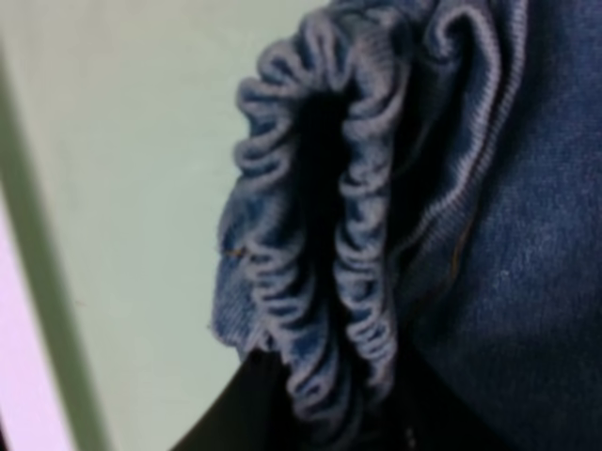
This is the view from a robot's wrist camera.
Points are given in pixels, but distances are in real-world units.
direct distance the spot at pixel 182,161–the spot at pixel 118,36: 3.7cm
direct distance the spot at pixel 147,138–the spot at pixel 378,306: 8.6cm
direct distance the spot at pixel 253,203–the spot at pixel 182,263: 6.5cm
